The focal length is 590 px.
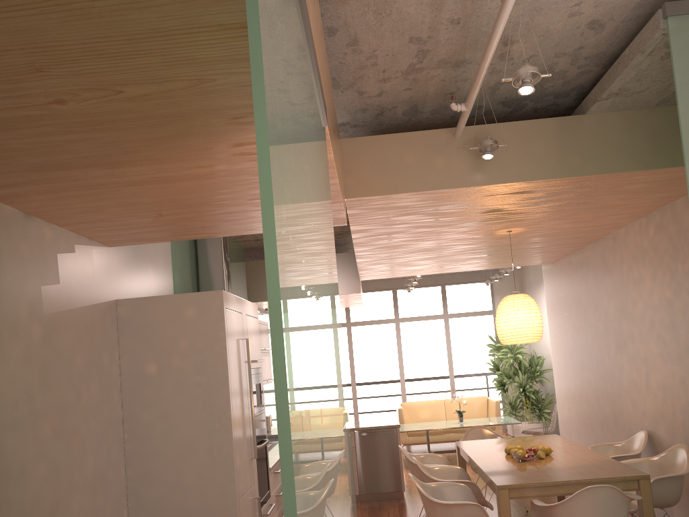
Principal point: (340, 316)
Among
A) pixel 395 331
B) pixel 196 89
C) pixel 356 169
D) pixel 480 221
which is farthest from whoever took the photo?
pixel 395 331

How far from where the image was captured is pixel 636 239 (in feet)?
17.9

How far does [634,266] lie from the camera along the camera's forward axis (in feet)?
18.1

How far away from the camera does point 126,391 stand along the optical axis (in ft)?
12.8

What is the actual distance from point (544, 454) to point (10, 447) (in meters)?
3.88

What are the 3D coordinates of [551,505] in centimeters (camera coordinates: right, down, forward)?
(136, 122, 382)

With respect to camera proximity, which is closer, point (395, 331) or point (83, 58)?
point (83, 58)

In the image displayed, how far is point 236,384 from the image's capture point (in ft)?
13.4

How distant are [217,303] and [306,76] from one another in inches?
107

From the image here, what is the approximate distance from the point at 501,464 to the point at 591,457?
0.72 metres

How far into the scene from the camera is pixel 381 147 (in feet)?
12.7

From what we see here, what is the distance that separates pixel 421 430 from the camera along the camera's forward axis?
9.14 meters

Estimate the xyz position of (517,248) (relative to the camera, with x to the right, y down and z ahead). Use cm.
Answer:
(194, -74, 648)

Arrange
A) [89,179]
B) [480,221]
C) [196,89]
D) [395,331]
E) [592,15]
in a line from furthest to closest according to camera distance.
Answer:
[395,331] → [480,221] → [592,15] → [89,179] → [196,89]

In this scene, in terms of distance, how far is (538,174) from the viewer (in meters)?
3.80

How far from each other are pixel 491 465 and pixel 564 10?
327cm

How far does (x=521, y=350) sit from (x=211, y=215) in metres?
8.28

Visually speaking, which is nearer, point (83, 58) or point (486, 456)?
point (83, 58)

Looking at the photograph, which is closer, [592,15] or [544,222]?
[592,15]

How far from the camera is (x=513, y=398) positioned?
11.4m

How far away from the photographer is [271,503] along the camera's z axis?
4.86 meters

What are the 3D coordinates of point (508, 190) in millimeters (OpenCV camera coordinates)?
(1131, -842, 3992)

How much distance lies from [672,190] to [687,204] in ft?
0.89
